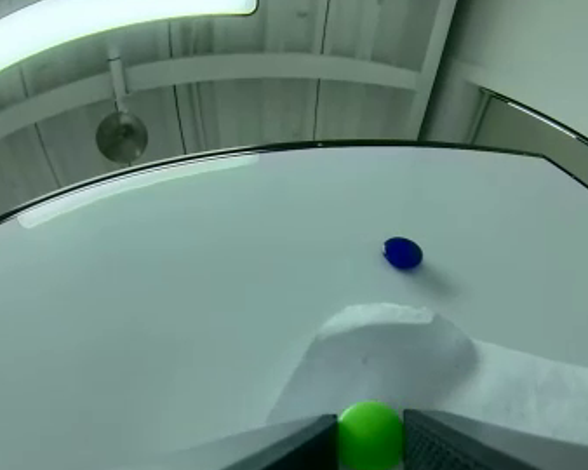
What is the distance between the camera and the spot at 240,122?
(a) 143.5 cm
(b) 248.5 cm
a

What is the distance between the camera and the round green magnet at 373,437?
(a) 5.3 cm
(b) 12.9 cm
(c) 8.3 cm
c

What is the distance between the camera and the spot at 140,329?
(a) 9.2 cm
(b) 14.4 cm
b

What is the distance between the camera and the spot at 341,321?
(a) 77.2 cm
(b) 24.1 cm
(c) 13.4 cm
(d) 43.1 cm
c

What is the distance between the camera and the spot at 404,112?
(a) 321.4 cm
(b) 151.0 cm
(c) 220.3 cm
b

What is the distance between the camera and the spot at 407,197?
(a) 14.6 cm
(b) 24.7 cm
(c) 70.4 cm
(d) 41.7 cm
b

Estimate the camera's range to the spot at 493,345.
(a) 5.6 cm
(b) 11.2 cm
b

